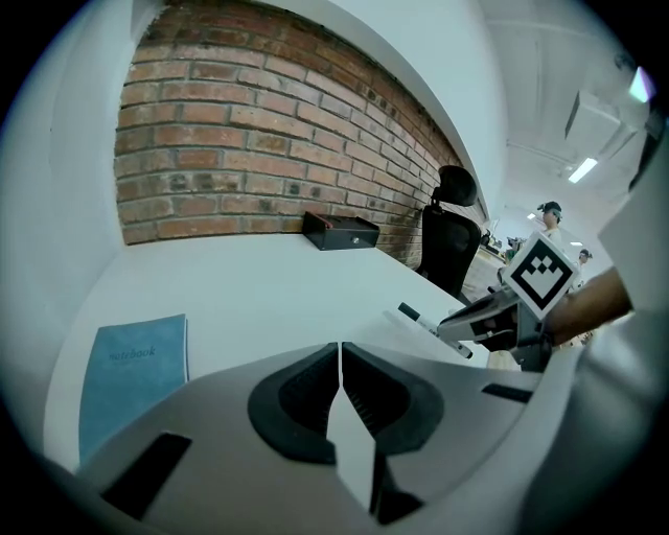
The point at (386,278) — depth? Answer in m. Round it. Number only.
0.40
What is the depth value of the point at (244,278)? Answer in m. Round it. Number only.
0.27
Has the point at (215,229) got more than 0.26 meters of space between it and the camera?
Yep
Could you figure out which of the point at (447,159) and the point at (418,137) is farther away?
point at (447,159)
